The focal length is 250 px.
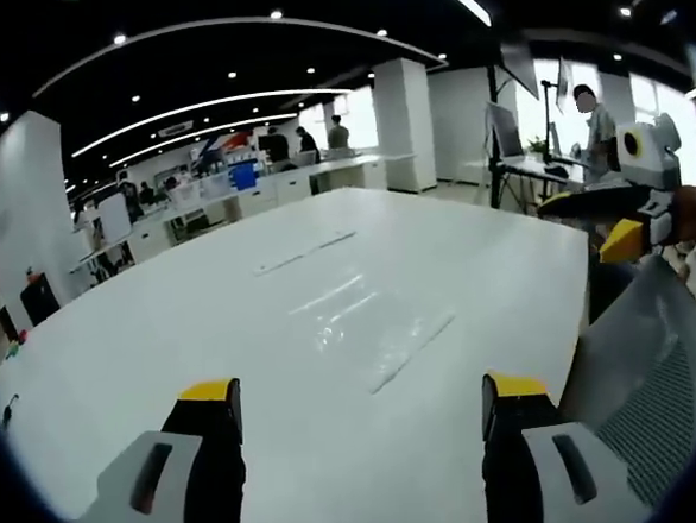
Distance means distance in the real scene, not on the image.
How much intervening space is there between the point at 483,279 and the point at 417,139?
4.386 m

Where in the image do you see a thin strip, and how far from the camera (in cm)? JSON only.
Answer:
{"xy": [302, 253], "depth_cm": 62.2}

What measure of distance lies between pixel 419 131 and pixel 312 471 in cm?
481.4

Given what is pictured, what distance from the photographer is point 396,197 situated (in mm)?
1034

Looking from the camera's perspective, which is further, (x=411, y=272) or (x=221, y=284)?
(x=221, y=284)

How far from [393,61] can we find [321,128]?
3038mm

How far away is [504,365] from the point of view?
0.785 ft

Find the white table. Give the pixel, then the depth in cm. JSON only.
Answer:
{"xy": [209, 322], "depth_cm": 40.5}

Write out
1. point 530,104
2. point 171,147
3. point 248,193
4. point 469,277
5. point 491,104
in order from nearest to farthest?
point 469,277
point 491,104
point 248,193
point 530,104
point 171,147

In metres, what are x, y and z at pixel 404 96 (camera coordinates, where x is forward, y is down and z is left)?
(3.688, -2.913, -0.967)

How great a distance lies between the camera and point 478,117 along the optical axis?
3.738 meters

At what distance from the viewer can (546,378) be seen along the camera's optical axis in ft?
0.657

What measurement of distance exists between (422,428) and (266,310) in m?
0.318

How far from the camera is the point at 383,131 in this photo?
4359mm

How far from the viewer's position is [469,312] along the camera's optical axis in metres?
0.339

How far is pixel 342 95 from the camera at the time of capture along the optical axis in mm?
5322

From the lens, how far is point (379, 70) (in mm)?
3781

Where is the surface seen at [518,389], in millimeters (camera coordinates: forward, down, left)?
(74, 51, -68)

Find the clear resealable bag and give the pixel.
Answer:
[368,322]

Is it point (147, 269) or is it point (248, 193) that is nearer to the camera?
point (147, 269)
